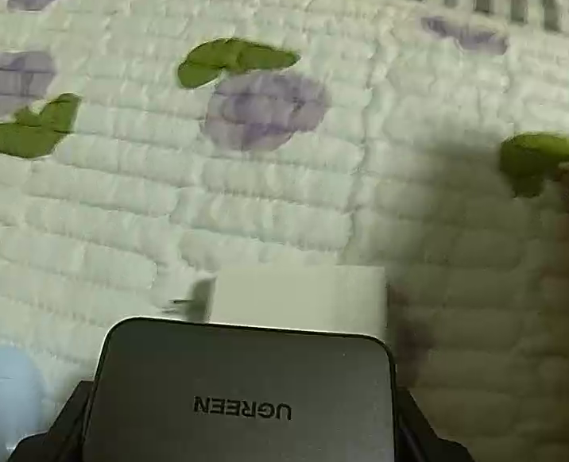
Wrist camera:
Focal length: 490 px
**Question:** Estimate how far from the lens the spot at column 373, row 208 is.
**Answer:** 17.4 cm

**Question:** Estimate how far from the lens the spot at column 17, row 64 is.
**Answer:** 20.4 cm

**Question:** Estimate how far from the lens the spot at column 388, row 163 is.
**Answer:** 18.2 cm

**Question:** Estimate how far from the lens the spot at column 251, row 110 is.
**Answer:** 19.3 cm

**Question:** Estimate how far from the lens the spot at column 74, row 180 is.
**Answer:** 17.9 cm

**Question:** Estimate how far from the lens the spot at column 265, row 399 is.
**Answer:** 9.7 cm

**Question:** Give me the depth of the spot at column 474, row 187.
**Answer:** 17.7 cm

